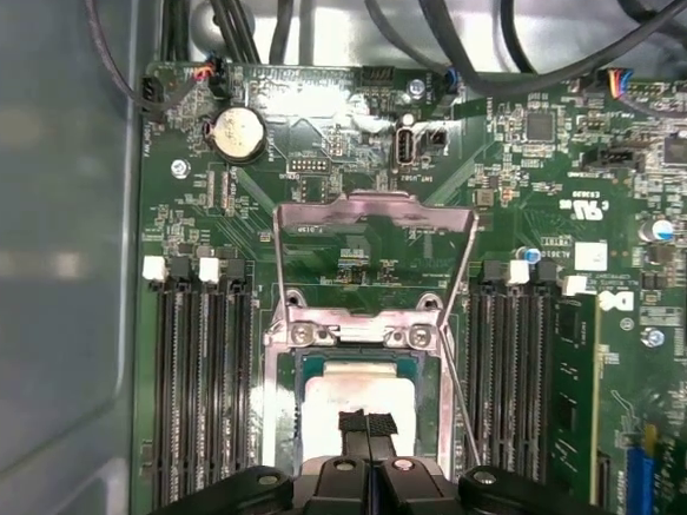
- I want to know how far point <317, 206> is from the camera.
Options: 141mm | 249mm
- 141mm
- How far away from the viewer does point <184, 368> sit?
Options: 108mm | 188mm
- 188mm
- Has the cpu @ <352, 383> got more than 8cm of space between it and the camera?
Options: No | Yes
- Yes
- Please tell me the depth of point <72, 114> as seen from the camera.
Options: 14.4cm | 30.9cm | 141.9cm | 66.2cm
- 14.4cm
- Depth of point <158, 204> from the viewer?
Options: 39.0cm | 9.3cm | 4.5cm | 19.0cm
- 19.0cm
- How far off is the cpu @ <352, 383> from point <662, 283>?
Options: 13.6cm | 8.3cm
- 13.6cm
